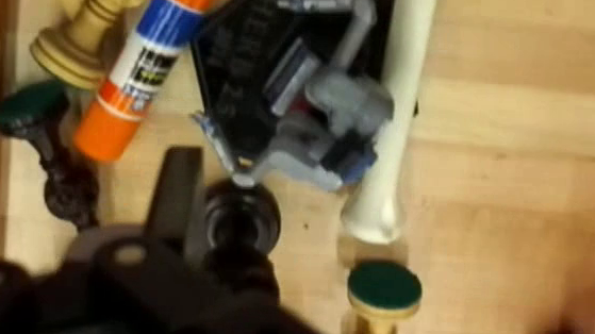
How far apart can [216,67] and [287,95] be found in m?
0.040

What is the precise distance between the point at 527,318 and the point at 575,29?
129mm

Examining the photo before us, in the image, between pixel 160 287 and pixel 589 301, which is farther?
pixel 589 301

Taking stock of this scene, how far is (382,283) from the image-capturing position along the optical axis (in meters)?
0.321

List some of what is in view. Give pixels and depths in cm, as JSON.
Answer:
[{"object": "glue stick", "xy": [146, 61], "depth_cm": 27.2}, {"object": "white pronged stick", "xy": [416, 18], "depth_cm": 26.0}]

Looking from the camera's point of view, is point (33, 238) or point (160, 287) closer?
point (160, 287)

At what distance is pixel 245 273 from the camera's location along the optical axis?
26.3 centimetres

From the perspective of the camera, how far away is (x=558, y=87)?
1.004 feet

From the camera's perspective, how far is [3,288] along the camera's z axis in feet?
0.344

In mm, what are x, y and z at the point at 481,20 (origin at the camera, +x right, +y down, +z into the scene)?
(70, -56, 293)

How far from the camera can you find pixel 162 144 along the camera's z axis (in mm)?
307

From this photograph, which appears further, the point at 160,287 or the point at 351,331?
the point at 351,331

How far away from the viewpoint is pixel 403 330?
349 mm

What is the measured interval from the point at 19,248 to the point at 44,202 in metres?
0.036

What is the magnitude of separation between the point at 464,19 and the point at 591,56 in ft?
0.173

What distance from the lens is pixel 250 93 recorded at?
295mm

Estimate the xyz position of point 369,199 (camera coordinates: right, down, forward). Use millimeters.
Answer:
(27, 12, 297)

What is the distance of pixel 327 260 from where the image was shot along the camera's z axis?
0.332m
